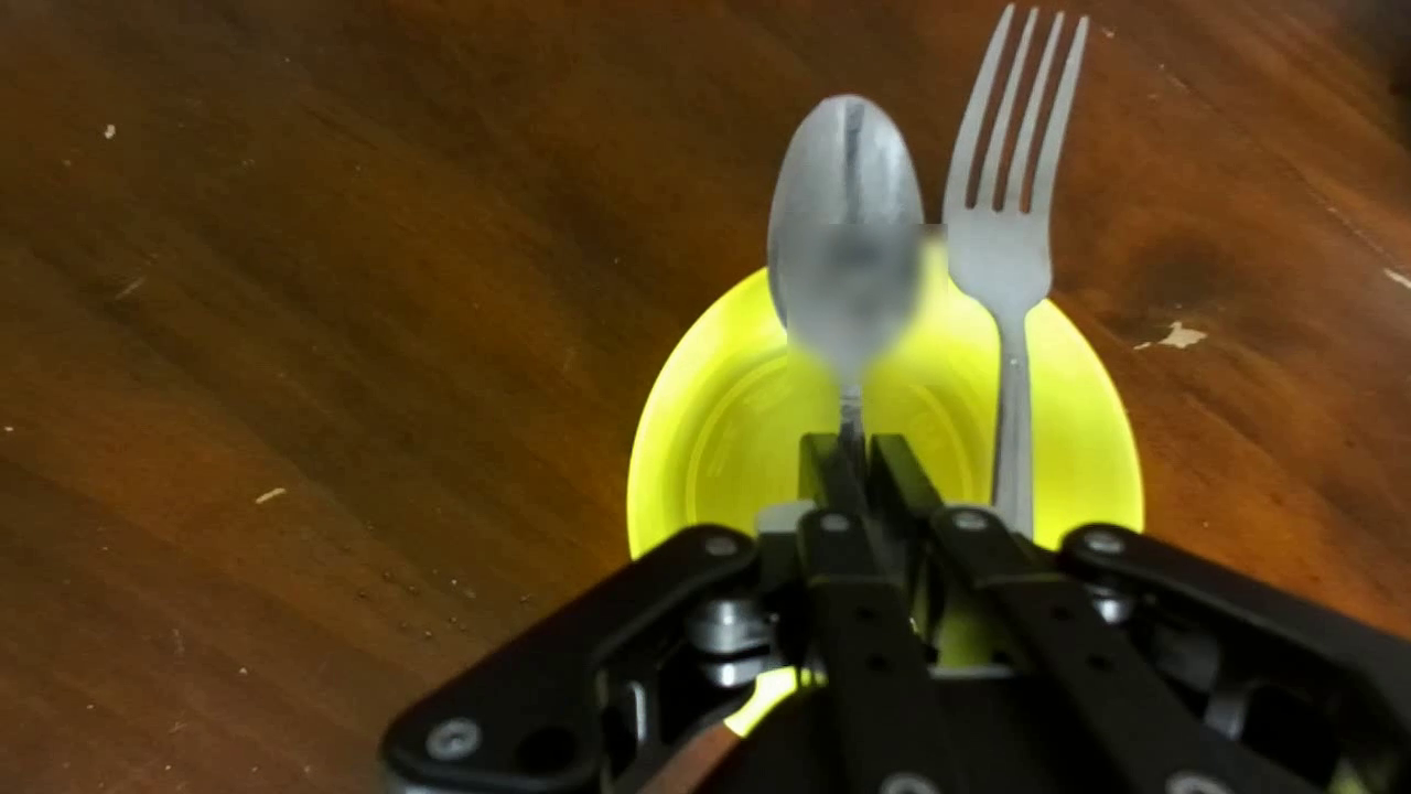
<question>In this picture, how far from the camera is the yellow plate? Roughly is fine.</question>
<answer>The yellow plate is at a depth of 9 inches.</answer>
